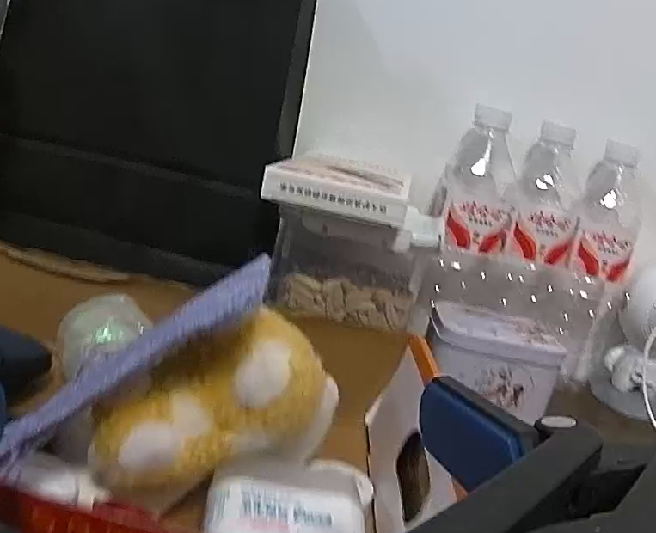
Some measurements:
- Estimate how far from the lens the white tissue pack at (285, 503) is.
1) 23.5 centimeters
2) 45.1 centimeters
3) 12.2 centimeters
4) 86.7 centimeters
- 1) 23.5 centimeters
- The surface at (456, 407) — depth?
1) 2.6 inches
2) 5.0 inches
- 2) 5.0 inches
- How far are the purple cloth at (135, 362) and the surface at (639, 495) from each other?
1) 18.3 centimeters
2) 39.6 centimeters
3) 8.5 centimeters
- 1) 18.3 centimeters
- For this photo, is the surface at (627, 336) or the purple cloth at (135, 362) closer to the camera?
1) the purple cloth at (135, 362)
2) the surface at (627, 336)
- 1) the purple cloth at (135, 362)
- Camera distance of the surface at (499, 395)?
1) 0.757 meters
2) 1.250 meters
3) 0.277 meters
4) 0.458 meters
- 4) 0.458 meters
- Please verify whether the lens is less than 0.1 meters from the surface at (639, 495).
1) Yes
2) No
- 1) Yes
